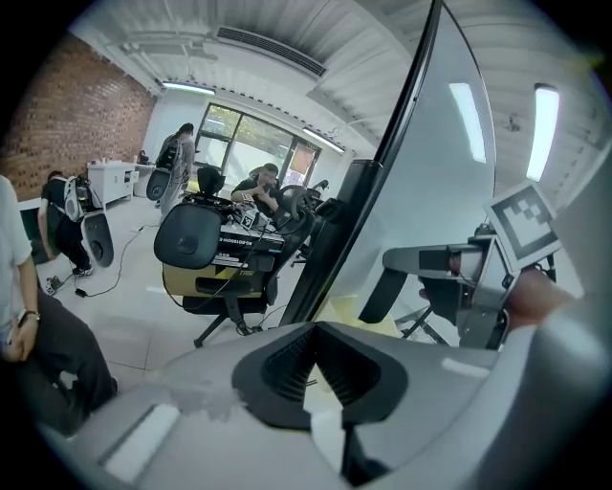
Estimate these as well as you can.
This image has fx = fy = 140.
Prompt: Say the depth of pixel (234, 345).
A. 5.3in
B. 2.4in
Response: B

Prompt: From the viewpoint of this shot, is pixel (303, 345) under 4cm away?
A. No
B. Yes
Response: A

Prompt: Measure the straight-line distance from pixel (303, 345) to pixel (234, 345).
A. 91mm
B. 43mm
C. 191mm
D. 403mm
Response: B

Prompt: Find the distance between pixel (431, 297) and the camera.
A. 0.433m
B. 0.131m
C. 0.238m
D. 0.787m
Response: B

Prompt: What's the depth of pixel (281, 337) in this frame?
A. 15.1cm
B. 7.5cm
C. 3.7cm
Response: B

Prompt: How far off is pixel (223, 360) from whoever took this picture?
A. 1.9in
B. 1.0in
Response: A

